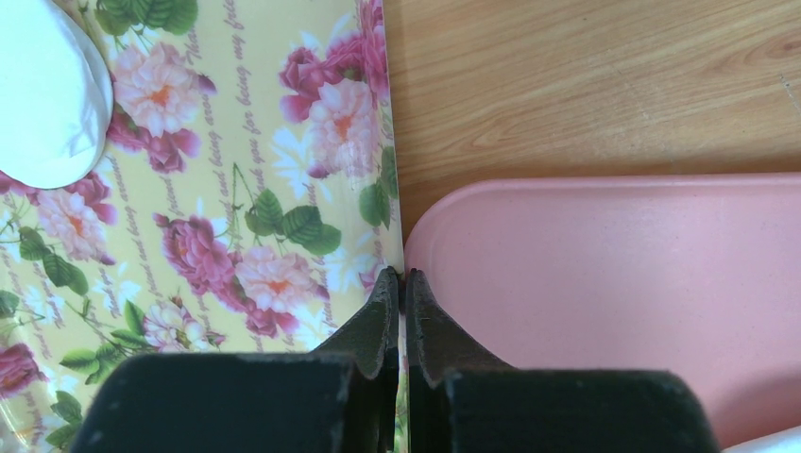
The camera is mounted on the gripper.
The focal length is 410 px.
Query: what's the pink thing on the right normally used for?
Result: Holding or carrying items.
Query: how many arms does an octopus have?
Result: An octopus has eight arms.
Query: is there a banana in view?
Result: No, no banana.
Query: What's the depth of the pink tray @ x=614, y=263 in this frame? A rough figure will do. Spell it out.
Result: fifteen centimetres
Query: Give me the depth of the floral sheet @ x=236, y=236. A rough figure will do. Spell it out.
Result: sixteen centimetres
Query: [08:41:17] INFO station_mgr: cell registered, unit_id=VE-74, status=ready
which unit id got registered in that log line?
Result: The registered unit id is VE-74.
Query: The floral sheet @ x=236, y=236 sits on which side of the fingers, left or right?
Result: left
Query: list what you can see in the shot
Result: Floral sheet, pink tray, round white object, wood-look surface, black gripper fingers, part of a white object at bottom right.
